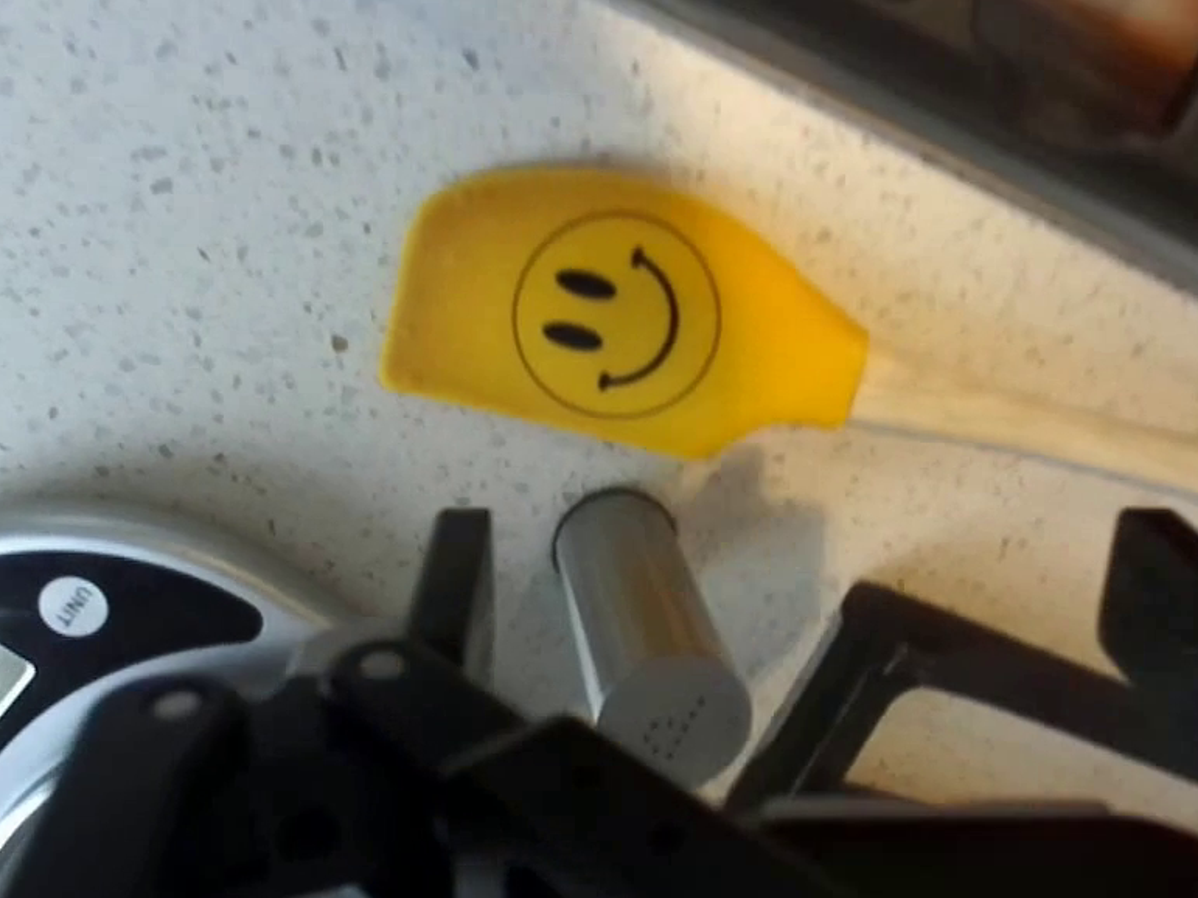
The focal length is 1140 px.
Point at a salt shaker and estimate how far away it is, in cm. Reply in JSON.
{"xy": [648, 633], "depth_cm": 23.5}
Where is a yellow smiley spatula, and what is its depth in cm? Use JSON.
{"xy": [617, 313], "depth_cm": 26.9}
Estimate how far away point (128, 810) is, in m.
0.09
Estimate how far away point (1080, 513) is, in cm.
32.0
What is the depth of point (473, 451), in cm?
28.9
